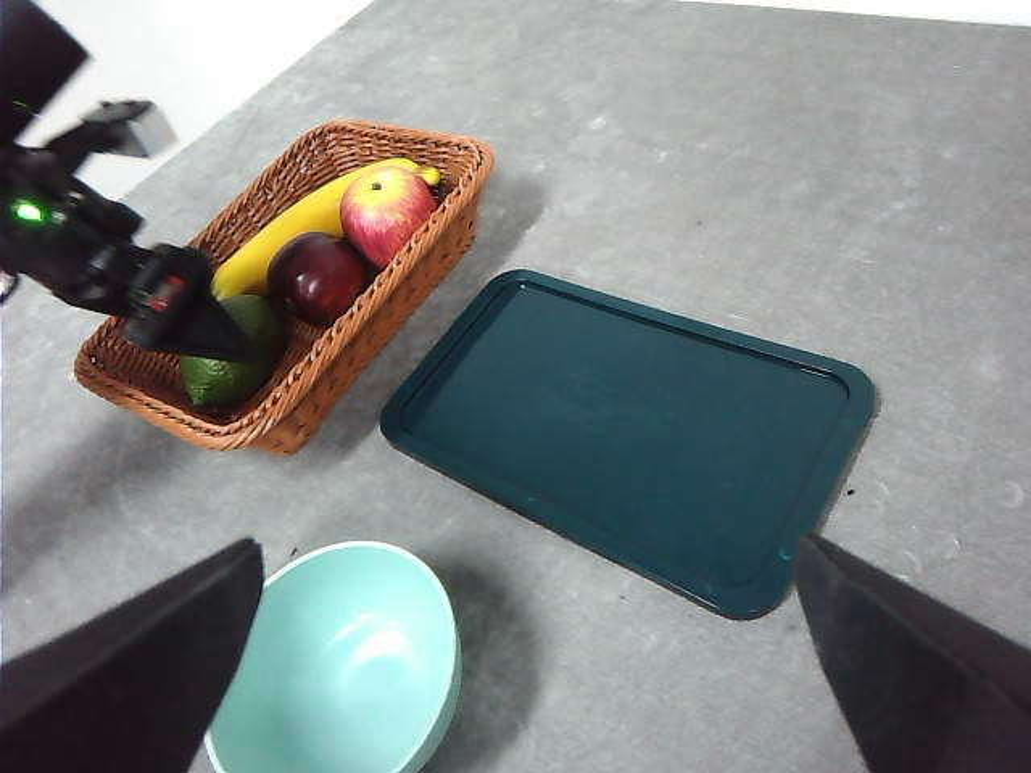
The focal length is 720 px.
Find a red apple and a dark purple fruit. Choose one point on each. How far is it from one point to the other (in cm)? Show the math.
Red apple: at (389, 214), depth ≈ 49.9 cm
Dark purple fruit: at (319, 274), depth ≈ 49.0 cm
Gap in the image plane ≈ 6.2 cm
Depth gap = 49.9 - 49.0 = 0.9 cm
Total distance = √(gap in the image plane² + depth gap²) = √(6.2² + 0.9²) = 6.3 cm
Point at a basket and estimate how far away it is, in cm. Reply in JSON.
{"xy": [379, 314], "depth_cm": 48.4}
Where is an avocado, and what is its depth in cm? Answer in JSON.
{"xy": [227, 376], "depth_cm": 47.4}
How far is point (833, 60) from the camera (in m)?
0.601
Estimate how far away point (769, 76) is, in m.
0.610
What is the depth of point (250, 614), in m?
0.118
